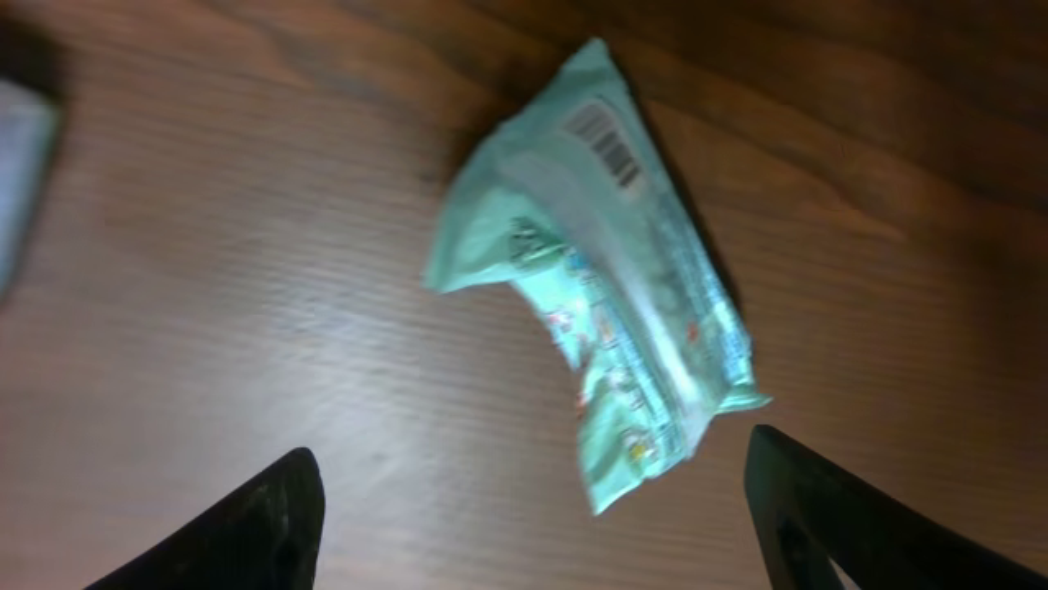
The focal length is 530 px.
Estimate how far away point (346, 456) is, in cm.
18.6
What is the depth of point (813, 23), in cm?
16.0
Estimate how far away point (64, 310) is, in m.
0.162
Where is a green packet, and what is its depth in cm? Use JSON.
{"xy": [565, 223], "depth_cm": 13.1}
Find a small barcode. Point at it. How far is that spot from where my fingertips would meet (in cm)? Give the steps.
Where the fingertips would meet: at (518, 488), depth ~ 9.5 cm
Small barcode: at (591, 123), depth ~ 14.0 cm
Forward = object depth - fingertip depth = 14.0 - 9.5 = 4.5 cm
Right of the fingertips ~ 1.9 cm
Down from the fingertips ~ -7.9 cm
Distance = sqrt(forward**2 + right**2 + down**2) = sqrt(4.5**2 + 1.9**2 + (-7.9)**2) = 9.3 cm
